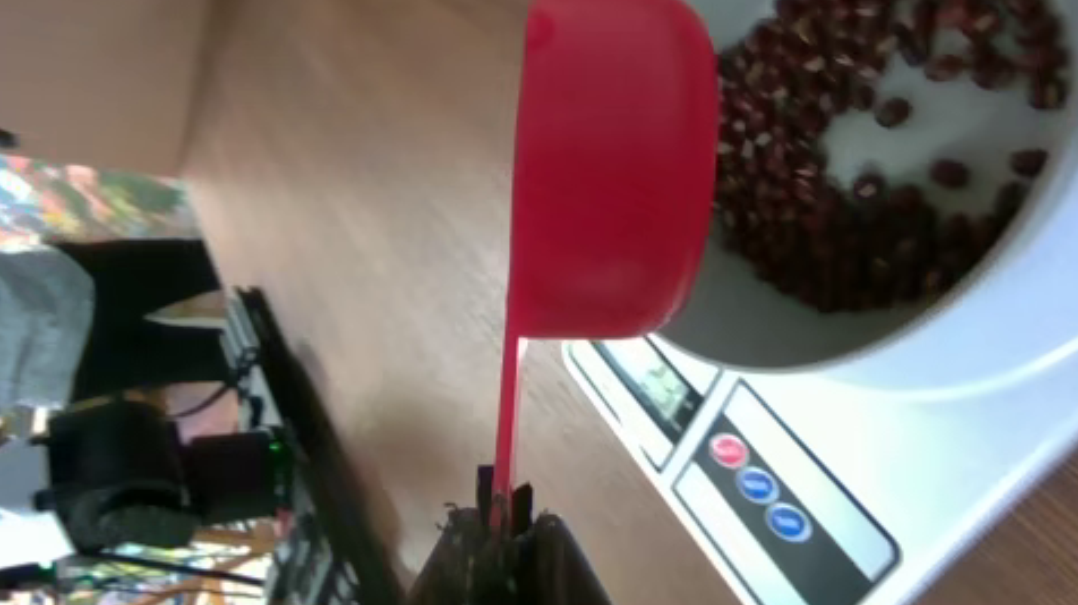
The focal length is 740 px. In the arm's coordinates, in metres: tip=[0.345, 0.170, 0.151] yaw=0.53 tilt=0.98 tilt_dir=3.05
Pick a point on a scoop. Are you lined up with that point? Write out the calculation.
Scoop: pixel (621, 80)
Spot straight below the gripper: (956, 449)
Offset right in the picture ≈ 0.009 m, after correcting for the viewing angle (in raw pixels, the point is left of the landing spot)
Offset up in the picture ≈ 0.062 m
Picture right, in the arm's axes = (cos(yaw), sin(yaw)) = (cos(0.53), sin(0.53)) = (0.863, 0.506)
Picture up, in the arm's axes = (-sin(yaw), cos(yaw)) = (-0.506, 0.863)
Move = offset right × picture right + offset up × picture up = 0.009 × (0.863, 0.506) + 0.062 × (-0.506, 0.863) = (-0.024, 0.058) m
Target = tip + move = (0.345, 0.170) + (-0.024, 0.058) = (0.321, 0.228) m
Length of the move = √((-0.024)² + 0.058²) = 0.063 m
Lined up (within 0.02 m)? 0.063 ≥ 0.02, so no
